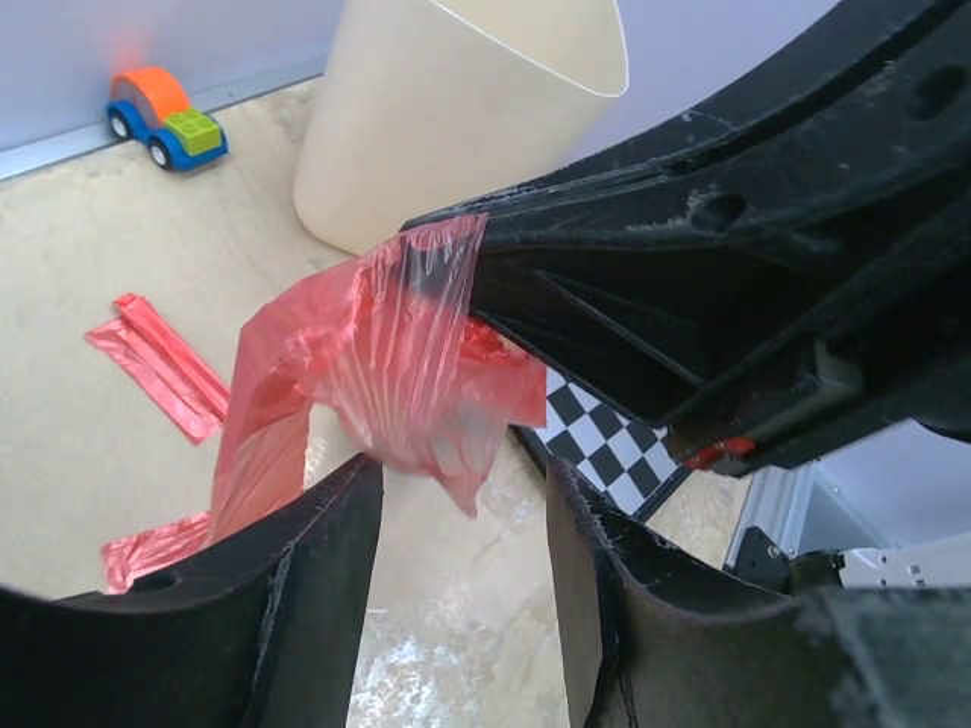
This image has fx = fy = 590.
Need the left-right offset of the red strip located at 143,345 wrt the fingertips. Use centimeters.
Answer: Looks like 25.3 centimeters to the left.
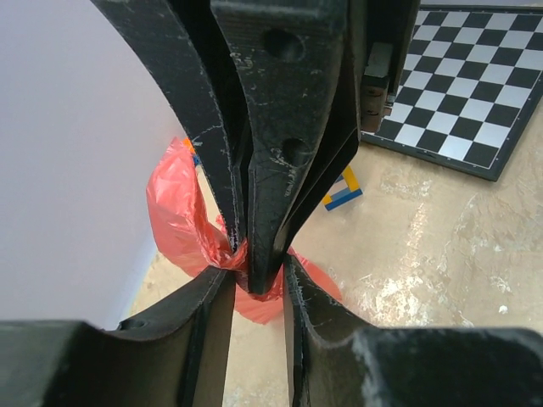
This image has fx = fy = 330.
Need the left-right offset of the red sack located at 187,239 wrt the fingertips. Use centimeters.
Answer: Looks like 3.2 centimeters to the left.
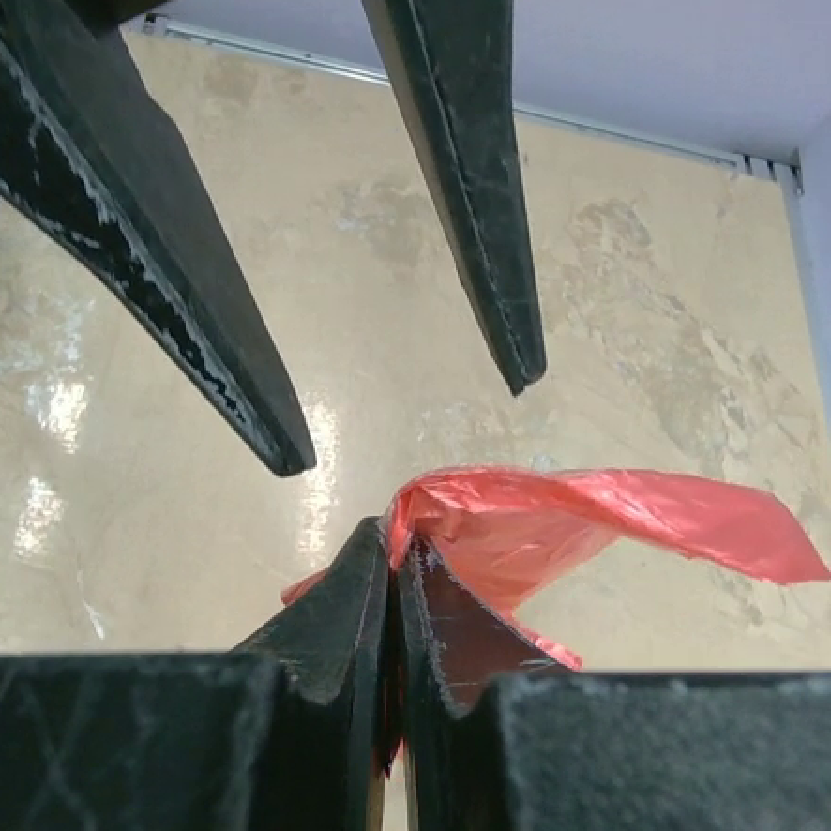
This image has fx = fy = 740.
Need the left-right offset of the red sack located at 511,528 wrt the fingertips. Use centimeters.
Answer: Looks like 2.1 centimeters to the right.
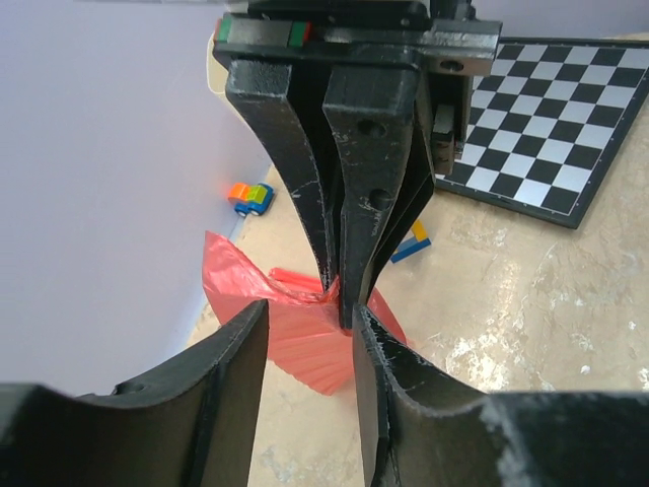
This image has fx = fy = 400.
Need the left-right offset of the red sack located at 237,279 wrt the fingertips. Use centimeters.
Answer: Looks like 3.5 centimeters to the left.
